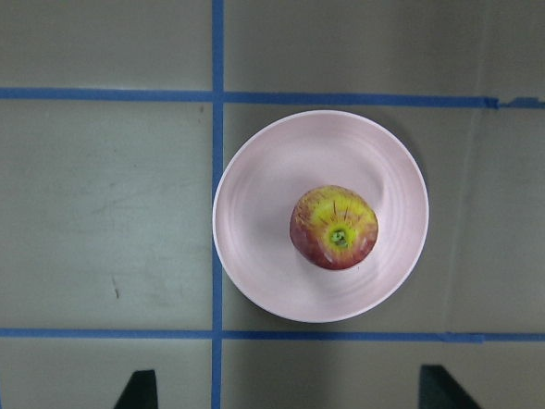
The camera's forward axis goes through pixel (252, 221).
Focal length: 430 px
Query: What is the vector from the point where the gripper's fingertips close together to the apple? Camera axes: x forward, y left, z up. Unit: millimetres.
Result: [182, -53, 56]
